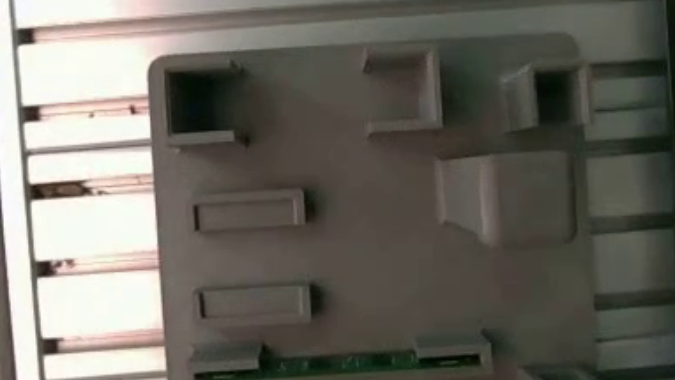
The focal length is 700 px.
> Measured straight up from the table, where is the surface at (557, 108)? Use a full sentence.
The surface at (557, 108) is 2.4 centimetres above the table.
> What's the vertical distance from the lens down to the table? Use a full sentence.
The camera is 35.8 centimetres above the table.
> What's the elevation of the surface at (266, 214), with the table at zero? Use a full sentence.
The surface at (266, 214) is 1.6 centimetres above the table.
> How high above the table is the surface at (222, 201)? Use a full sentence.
The surface at (222, 201) is 1.9 centimetres above the table.
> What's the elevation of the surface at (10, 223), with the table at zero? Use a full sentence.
The surface at (10, 223) is 0.0 centimetres above the table.
